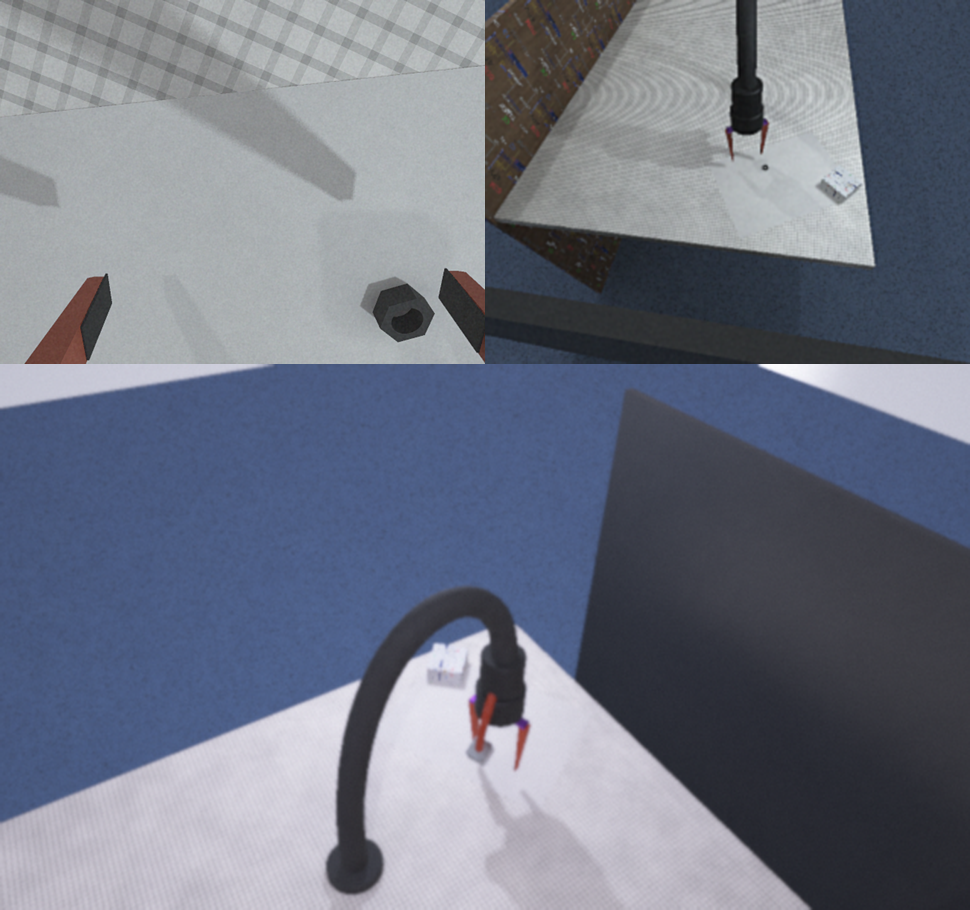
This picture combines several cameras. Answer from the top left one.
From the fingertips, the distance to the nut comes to 6.8 cm.
